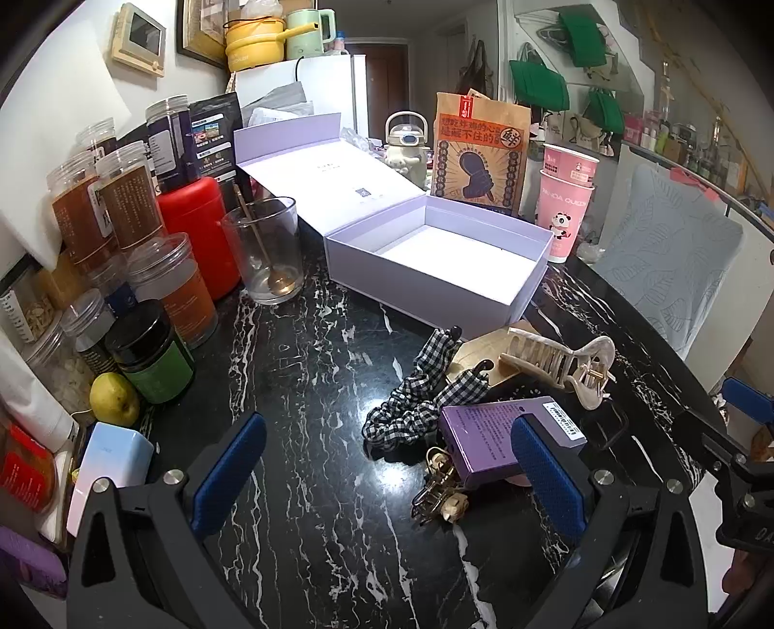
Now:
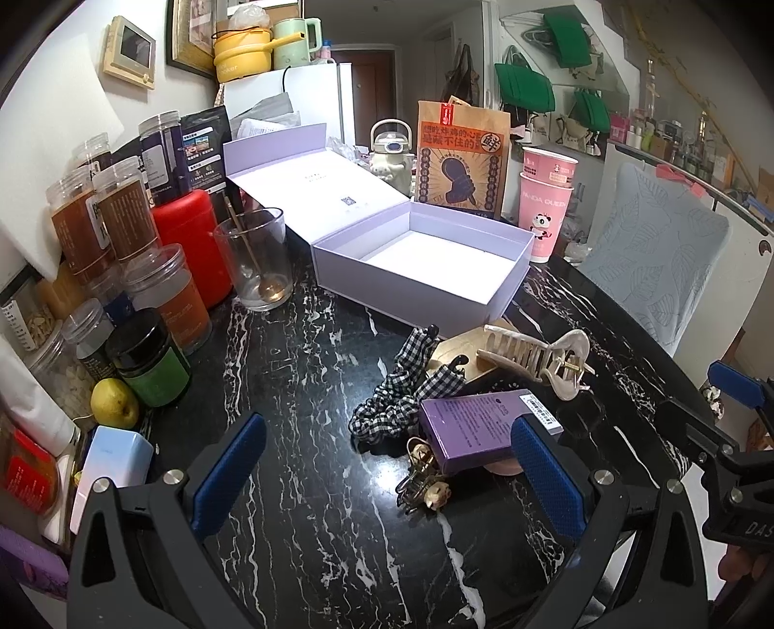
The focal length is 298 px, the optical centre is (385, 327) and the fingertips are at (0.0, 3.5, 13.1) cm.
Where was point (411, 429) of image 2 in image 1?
[429, 436]
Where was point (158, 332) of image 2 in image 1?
[160, 325]
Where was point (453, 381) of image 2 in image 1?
[477, 387]
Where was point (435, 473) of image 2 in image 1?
[455, 486]
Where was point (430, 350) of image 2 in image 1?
[452, 353]
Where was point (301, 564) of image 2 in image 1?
[308, 576]
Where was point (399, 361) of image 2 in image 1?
[419, 364]
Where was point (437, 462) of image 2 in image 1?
[458, 474]
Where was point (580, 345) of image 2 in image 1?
[606, 353]
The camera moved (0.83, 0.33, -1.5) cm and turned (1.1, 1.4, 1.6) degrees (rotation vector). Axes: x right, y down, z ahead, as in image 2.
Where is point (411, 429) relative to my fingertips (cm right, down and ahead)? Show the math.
Same point in image 1: (429, 436)
Lens distortion: too large to triangulate
Depth ≈ 21.6 cm
Right of the camera ≈ 2.0 cm
Down from the camera ≈ 7.7 cm
From the fingertips = (right, down, depth) - fingertips = (2.0, 7.7, 21.6) - (0.0, 3.5, 13.1) = (2.0, 4.2, 8.5) cm
Between the fingers? no
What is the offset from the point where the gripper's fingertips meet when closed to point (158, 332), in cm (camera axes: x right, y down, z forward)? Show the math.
Same point in image 1: (160, 325)
Lens distortion: too large to triangulate
Depth ≈ 21.2 cm
Right of the camera ≈ -20.6 cm
Down from the camera ≈ 0.4 cm
From the fingertips = (right, down, depth) - fingertips = (-20.6, 0.4, 21.2) - (0.0, 3.5, 13.1) = (-20.6, -3.1, 8.1) cm
Between the fingers? no
